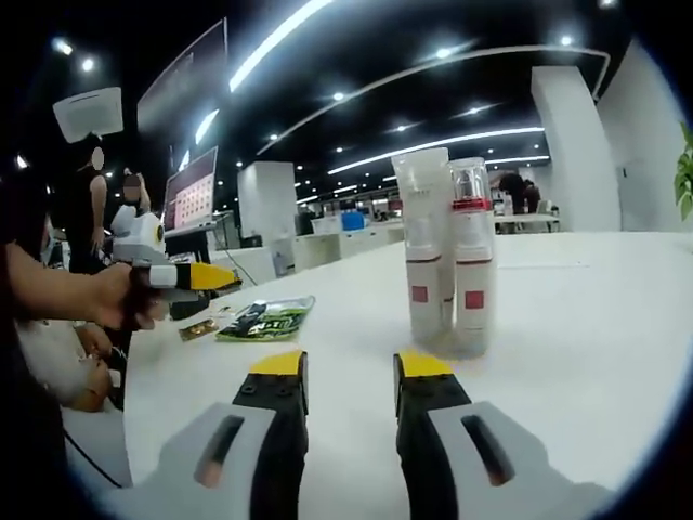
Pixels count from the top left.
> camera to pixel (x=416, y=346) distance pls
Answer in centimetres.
20.5 cm
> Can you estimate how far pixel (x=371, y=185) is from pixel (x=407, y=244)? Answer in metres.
5.184 m
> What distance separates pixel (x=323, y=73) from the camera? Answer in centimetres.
223.8 cm
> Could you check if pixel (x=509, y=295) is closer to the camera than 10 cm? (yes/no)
no
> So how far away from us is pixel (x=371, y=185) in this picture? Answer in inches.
201.2 in
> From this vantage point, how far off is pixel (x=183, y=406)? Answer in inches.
4.8 in
